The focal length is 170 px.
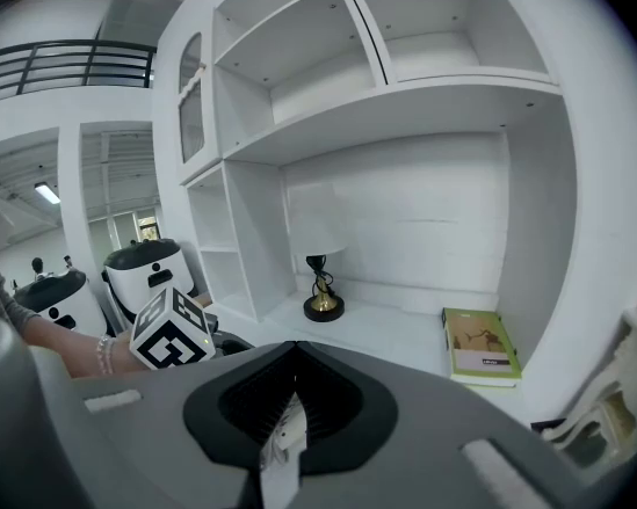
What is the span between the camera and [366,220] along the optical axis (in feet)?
1.72

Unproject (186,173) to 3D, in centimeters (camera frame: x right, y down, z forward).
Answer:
(-44.0, -28.0, 47.1)

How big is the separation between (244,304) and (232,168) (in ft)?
1.56

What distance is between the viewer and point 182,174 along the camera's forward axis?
0.48m

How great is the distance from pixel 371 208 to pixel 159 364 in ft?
1.83

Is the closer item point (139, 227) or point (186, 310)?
point (186, 310)

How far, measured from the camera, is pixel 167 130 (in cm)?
96.9

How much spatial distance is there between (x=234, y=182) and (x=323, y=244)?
295 millimetres

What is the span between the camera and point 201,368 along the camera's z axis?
2.49 inches

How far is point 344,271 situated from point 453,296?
1.142 feet

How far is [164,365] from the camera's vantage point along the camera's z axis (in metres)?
0.12

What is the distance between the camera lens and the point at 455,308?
435 mm

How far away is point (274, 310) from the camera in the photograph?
574 mm

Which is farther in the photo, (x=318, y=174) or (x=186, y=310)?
(x=318, y=174)

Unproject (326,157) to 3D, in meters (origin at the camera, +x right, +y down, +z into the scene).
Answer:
(0.030, -0.308, 0.519)

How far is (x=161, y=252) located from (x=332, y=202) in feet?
3.75

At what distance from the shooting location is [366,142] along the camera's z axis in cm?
43.7

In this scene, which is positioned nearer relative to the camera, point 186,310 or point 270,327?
point 186,310

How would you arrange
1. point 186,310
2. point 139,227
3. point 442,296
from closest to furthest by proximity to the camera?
point 186,310 → point 442,296 → point 139,227

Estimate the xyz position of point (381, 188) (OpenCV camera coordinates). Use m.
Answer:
(0.180, -0.188, 0.477)

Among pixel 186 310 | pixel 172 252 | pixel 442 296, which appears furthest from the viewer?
pixel 172 252

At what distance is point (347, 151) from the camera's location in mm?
485

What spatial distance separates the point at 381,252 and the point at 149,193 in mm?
4722
